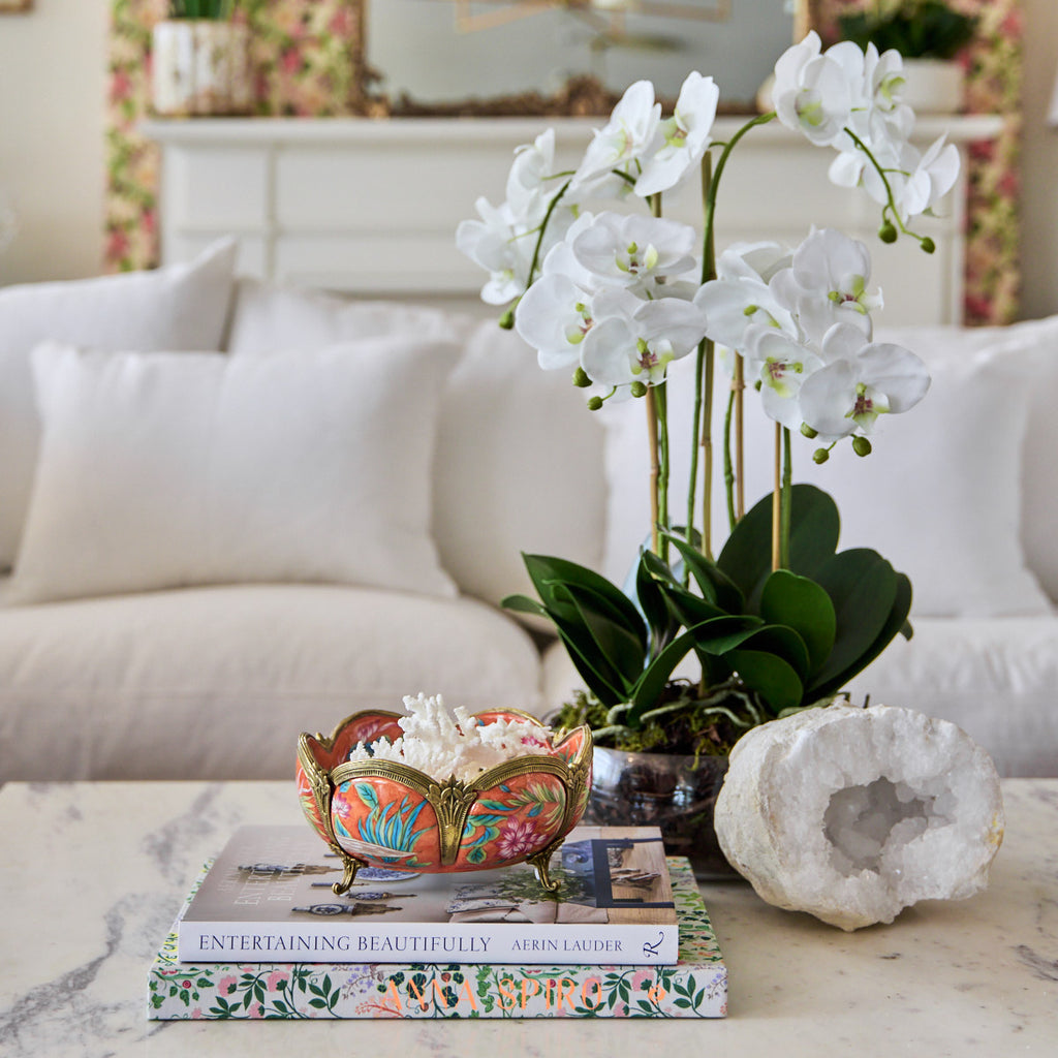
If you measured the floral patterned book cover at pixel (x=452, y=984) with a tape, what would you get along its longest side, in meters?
Somewhere around 0.329 m.
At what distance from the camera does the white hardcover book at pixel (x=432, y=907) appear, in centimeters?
Looks like 111.9 cm.
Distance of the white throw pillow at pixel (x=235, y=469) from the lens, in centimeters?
Looks like 223.1 cm.
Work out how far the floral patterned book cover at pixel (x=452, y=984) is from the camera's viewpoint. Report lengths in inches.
The depth is 42.5 in.
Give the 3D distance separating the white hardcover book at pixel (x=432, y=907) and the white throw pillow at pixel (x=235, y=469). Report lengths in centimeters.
Roughly 118.8 cm.
